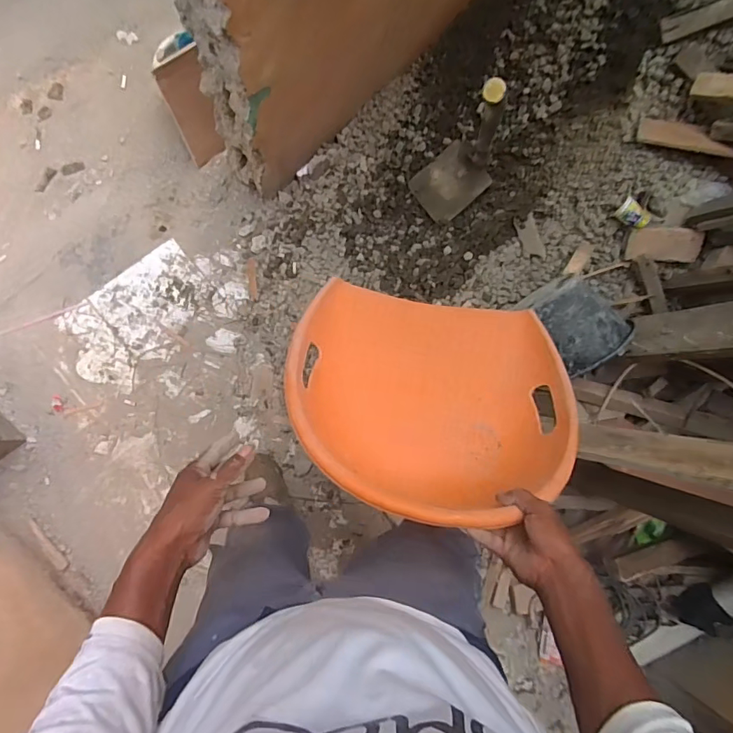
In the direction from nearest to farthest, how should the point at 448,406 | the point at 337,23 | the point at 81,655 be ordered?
the point at 81,655 → the point at 448,406 → the point at 337,23

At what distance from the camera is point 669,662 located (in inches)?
47.92

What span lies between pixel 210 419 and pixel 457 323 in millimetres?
828

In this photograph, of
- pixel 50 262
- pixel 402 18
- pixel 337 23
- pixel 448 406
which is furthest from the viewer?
pixel 50 262

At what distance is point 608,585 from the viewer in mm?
1238

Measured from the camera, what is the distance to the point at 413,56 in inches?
51.45

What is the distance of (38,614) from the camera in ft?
3.591

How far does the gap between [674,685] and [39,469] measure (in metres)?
1.694

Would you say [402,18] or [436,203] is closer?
[402,18]

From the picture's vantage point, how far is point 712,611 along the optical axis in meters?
1.222

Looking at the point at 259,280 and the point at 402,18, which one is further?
the point at 259,280

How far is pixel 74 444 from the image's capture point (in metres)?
1.295

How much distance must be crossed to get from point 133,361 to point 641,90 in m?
1.522

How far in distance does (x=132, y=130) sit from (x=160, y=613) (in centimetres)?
150.5

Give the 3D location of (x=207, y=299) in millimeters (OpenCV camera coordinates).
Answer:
(-456, -193, 1389)

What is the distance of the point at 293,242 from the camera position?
1377mm

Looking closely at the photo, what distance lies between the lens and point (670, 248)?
4.278 ft

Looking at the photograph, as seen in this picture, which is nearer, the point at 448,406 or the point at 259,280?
the point at 448,406

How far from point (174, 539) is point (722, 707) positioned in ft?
4.298

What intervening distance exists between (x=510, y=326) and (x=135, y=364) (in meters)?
1.041

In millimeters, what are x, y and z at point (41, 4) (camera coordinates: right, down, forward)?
(-967, -1075, 1437)

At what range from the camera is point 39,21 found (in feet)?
4.707

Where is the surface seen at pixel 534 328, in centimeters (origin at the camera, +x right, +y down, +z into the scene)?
(27.6, -6.2, 79.6)
